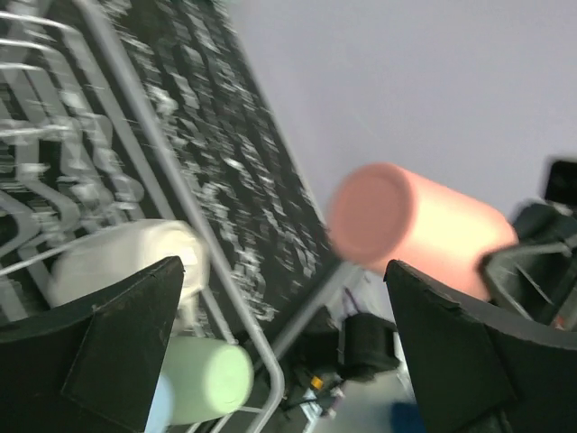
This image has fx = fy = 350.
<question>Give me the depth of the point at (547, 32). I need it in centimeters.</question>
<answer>53.9 cm</answer>
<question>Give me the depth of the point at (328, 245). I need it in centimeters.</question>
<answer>72.3 cm</answer>
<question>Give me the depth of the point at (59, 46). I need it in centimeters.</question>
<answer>38.3 cm</answer>
